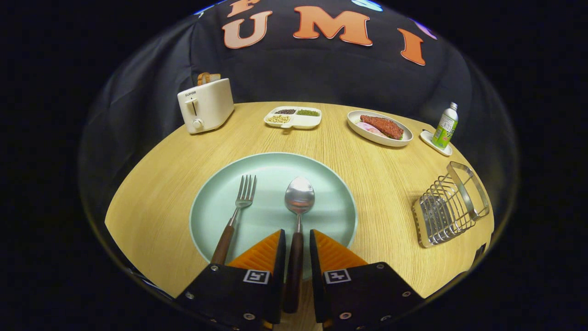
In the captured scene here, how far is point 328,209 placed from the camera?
181 mm

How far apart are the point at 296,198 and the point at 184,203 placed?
179mm

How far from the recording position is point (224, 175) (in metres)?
0.205

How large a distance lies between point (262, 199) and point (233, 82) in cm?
80.5

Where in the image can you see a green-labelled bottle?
[445, 126]

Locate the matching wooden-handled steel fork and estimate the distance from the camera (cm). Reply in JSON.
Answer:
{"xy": [225, 240], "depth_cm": 12.1}

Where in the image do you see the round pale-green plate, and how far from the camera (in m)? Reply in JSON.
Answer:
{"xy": [321, 184], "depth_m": 0.211}

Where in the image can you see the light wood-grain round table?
(151, 202)

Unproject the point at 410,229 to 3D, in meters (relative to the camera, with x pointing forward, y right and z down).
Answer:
(0.155, 0.160, 0.094)

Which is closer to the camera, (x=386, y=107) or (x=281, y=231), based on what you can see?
(x=281, y=231)

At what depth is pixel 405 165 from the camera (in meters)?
0.268

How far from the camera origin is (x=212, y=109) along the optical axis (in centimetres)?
32.9

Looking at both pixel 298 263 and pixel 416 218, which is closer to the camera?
pixel 298 263

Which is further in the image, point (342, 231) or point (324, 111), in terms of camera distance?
point (324, 111)

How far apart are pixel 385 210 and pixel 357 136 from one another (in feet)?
0.789

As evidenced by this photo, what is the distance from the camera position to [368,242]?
150 mm

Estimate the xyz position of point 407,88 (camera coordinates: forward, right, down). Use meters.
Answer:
(0.484, 0.548, -0.482)

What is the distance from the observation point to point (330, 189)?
20.1 centimetres

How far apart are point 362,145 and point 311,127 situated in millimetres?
139

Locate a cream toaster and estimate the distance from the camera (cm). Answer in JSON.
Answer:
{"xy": [205, 105], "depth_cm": 30.8}

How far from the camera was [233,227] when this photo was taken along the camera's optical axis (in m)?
0.140

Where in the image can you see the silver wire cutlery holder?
(448, 207)

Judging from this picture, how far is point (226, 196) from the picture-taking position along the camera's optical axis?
0.193m
